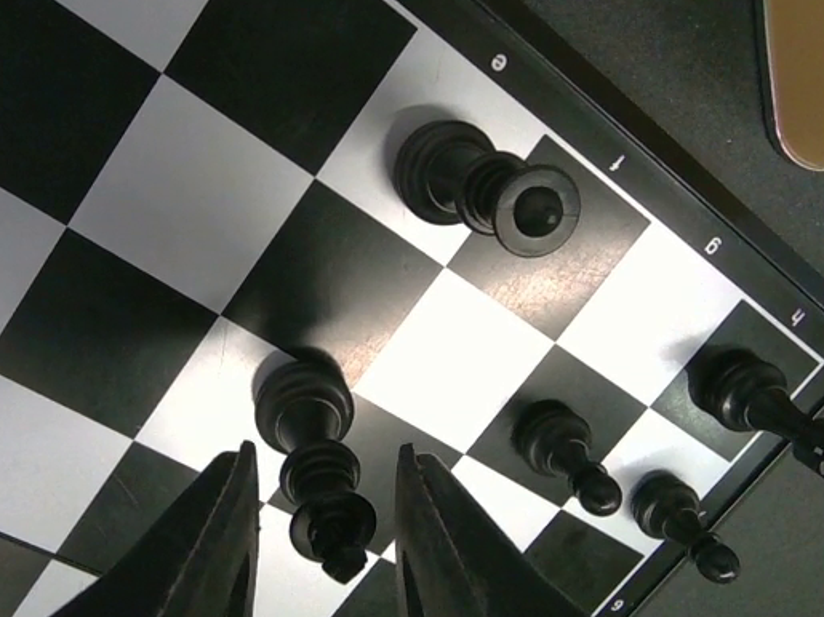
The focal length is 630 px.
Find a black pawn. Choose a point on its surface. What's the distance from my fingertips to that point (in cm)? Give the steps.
Where the fingertips would meet: at (329, 484), depth: about 9.6 cm
Black pawn: at (549, 435), depth: about 13.4 cm
Forward = object depth - fingertip depth = 13.4 - 9.6 = 3.8 cm
Right of the fingertips: about 4.7 cm
Down from the fingertips: about 0.3 cm
Distance = sqrt(forward^2 + right^2 + down^2) = sqrt(3.8^2 + 4.7^2 + 0.3^2) = 6.1 cm
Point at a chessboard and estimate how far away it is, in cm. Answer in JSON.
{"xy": [116, 107], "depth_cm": 10.5}
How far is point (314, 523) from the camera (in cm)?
9.2
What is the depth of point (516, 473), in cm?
14.2
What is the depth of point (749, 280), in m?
0.14
